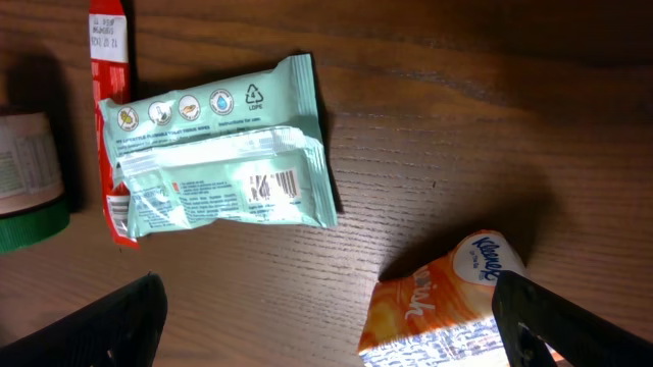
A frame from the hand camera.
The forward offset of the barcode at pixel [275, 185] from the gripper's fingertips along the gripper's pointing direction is eight centimetres.
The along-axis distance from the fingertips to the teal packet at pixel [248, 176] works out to eight centimetres.
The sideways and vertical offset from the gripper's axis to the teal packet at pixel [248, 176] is four centimetres left and zero centimetres up.
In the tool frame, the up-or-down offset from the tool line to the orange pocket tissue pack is three centimetres down.
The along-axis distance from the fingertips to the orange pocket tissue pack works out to two centimetres.
